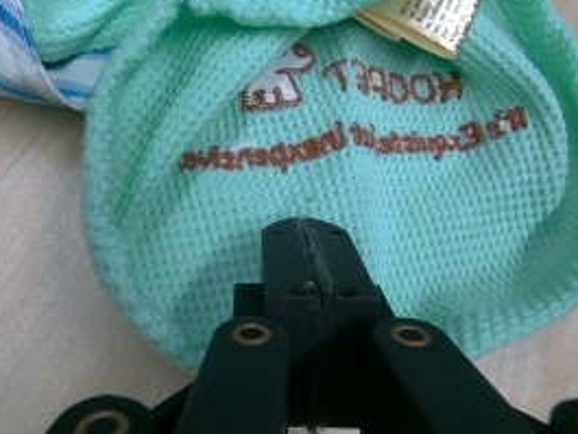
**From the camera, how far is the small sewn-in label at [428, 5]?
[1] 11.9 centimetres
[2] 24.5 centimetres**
1

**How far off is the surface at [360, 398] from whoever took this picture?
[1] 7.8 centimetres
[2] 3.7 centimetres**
1

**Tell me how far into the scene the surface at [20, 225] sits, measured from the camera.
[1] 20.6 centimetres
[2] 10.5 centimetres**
2

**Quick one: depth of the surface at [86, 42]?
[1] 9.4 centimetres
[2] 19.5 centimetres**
1

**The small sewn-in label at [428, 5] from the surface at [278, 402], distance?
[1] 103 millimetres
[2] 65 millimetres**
1

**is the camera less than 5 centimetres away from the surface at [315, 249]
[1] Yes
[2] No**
2

